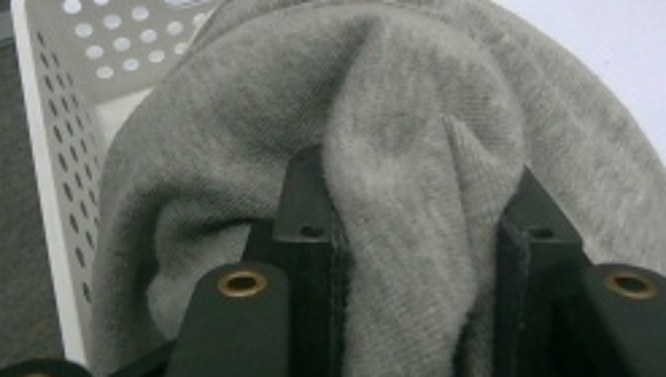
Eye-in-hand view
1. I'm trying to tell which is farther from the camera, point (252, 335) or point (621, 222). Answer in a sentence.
It's point (621, 222).
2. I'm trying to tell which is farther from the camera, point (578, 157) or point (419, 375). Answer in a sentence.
It's point (578, 157).
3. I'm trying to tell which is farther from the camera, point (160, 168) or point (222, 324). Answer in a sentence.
It's point (160, 168).
